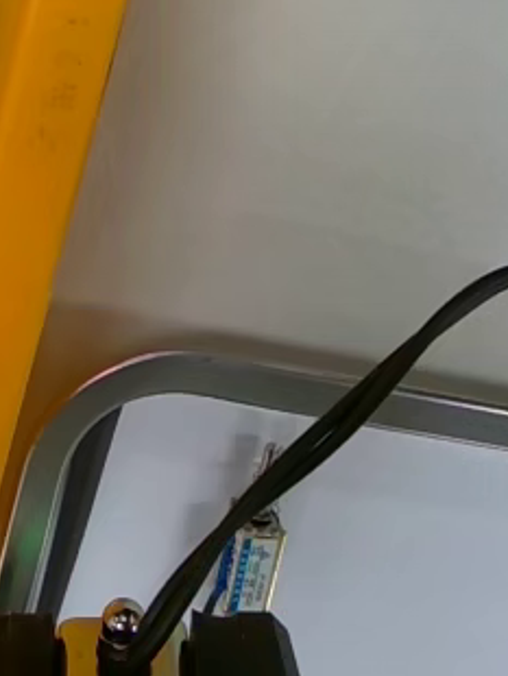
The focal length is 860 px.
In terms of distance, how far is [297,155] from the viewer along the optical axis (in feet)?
0.749

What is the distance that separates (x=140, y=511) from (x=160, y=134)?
112mm

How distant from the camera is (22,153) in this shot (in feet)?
0.469

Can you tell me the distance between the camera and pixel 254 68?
0.215 m

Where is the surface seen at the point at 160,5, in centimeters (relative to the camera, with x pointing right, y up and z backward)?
(-2.3, 8.2, -20.2)

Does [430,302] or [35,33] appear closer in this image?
[35,33]

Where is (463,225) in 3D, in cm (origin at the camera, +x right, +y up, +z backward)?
(5.8, 3.2, -25.0)

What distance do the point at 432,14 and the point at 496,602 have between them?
7.63 inches

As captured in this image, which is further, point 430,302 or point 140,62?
point 430,302

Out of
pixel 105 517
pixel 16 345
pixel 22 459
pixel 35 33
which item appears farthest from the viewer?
pixel 105 517

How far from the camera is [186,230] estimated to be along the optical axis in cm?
22.8

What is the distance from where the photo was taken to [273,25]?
21.2cm

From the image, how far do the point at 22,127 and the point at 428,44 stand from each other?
12.7 centimetres

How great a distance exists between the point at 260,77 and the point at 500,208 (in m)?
0.081

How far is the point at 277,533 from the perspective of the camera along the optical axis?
0.257 metres

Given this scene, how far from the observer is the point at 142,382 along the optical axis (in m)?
0.211

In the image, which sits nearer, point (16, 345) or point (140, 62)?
point (16, 345)

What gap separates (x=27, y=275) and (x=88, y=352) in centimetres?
8.4

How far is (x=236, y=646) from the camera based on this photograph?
100 millimetres

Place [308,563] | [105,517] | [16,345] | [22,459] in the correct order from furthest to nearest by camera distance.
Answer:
1. [308,563]
2. [105,517]
3. [22,459]
4. [16,345]

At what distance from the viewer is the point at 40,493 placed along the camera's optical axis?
216 millimetres

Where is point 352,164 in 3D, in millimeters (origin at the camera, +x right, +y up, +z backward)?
(26, 47, -233)
